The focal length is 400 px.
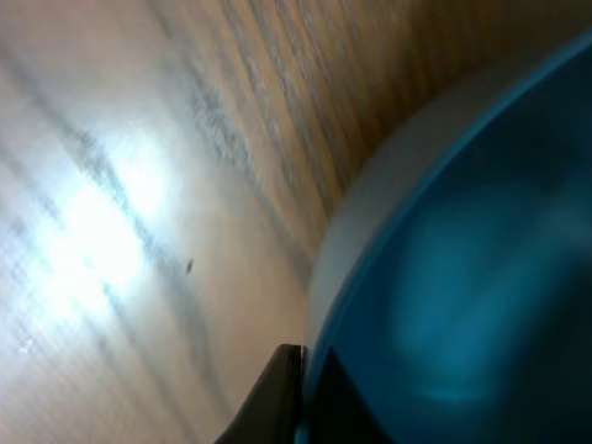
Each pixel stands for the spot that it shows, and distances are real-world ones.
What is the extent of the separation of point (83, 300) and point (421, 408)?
4.94 inches

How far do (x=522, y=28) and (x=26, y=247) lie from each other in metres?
0.17

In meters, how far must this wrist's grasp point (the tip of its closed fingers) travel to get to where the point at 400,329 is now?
0.05

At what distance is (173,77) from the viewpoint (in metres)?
0.12

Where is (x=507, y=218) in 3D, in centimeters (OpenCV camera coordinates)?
(6.9, -0.1, 13.1)

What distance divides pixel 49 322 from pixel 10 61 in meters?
0.09

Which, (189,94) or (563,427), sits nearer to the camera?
(189,94)

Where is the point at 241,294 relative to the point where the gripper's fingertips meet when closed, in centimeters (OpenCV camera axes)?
(-1.9, -0.8, 5.1)

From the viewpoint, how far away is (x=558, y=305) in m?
0.14

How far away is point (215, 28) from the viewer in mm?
115

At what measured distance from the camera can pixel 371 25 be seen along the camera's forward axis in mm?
118

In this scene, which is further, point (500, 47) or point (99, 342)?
point (99, 342)

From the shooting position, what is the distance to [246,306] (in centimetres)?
14.8

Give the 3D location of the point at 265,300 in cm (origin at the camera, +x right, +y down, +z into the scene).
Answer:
(-1.1, 2.9, 14.8)

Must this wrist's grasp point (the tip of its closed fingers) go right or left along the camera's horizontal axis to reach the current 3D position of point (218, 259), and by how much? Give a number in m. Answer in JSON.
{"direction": "left", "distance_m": 0.026}

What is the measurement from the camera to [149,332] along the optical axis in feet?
0.49

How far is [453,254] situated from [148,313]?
0.11m

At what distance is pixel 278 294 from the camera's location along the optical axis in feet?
0.48

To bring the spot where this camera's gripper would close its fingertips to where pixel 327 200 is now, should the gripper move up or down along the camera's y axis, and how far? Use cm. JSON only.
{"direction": "up", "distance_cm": 4.1}

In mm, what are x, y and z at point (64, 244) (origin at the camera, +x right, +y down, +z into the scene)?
(-78, 8, 135)

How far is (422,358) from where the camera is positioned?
0.14 metres

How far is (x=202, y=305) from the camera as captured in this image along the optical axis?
147 millimetres

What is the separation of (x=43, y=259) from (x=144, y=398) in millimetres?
68

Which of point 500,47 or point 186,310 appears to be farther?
point 186,310

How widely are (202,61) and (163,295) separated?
81 mm
